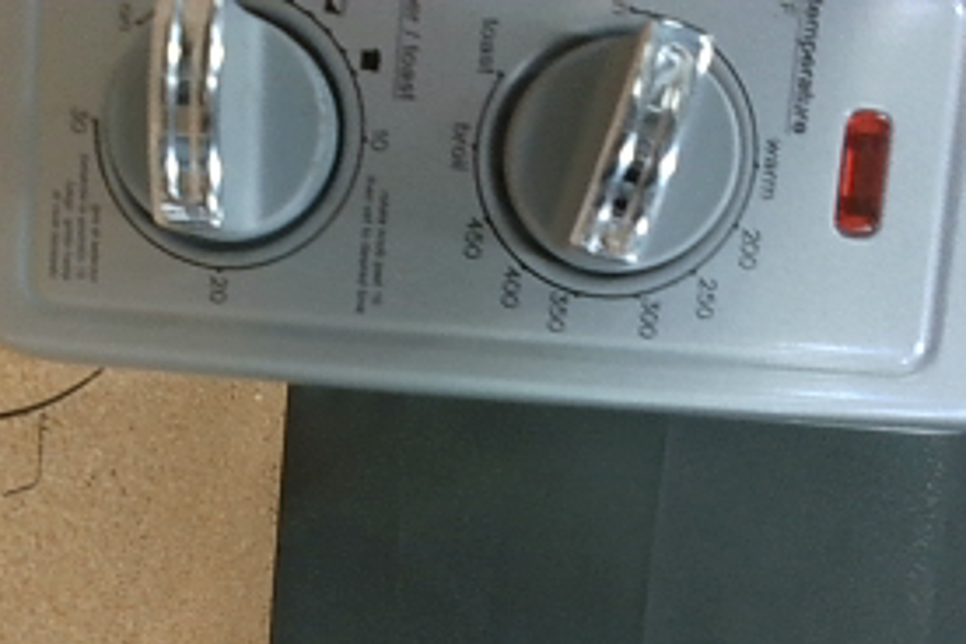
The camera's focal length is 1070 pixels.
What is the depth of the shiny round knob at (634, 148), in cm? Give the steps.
True span ~ 3.7 cm
Edges: (508, 201), (738, 105)
Span in pixels = sqrt((738 - 508)**2 + (201 - 105)**2) = 249 px
Depth = focal length * true span / span in pixels = 1070 * 3.7 / 249 = 15.9 cm
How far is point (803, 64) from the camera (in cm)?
16.6
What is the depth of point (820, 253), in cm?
16.9
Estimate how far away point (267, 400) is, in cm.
53.0
